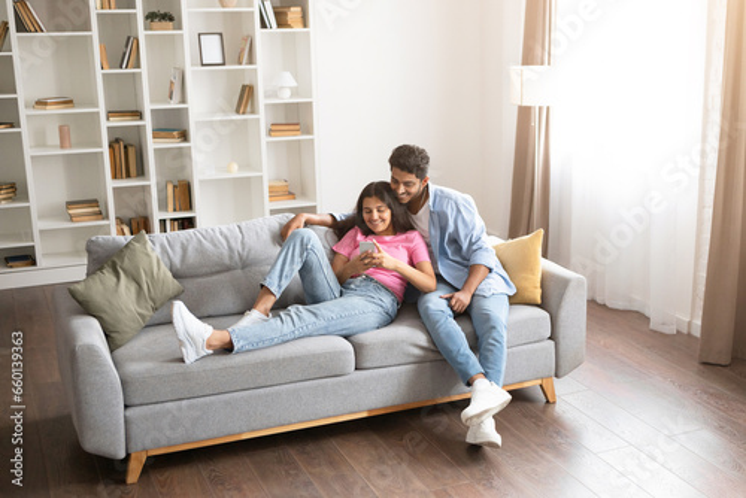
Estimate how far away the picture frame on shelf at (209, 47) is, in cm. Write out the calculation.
Edge pixels: (211, 32), (211, 66)
True span ≈ 21.9 cm
Apparent span = 66 - 32 = 34 px
Focal length ≈ 850 px
Depth = focal length · true span / apparent span = 850 · 21.9 / 34 = 547.5 cm
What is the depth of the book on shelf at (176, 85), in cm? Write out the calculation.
Edge pixels: (175, 67), (175, 104)
True span ≈ 23.7 cm
Apparent span = 104 - 67 = 37 px
Depth = focal length · true span / apparent span = 850 · 23.7 / 37 = 544.5 cm
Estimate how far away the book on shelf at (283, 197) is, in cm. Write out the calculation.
Edge pixels: (268, 198), (295, 195)
True span ≈ 18.8 cm
Apparent span = √((295 - 268)² + (198 - 195)²) = 27 px
Depth = focal length · true span / apparent span = 850 · 18.8 / 27 = 591.9 cm
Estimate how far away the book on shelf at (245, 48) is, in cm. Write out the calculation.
Edge pixels: (247, 35), (242, 65)
True span ≈ 19.9 cm
Apparent span = √((247 - 242)² + (65 - 35)²) = 30 px
Depth = focal length · true span / apparent span = 850 · 19.9 / 30 = 563.8 cm
